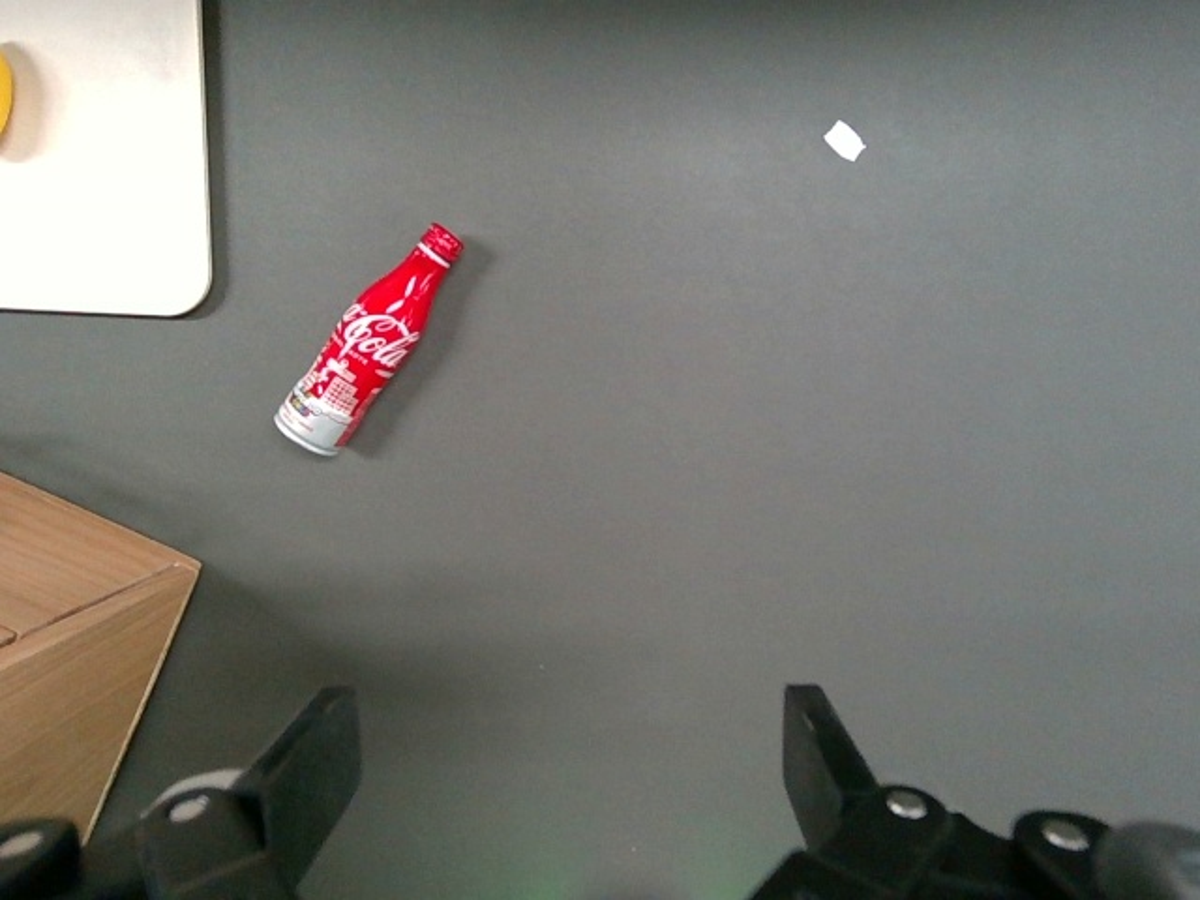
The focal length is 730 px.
camera range to the bottle (cm) = 51
longest side of the bottle (cm) = 19
the bottle - width (cm) = 5
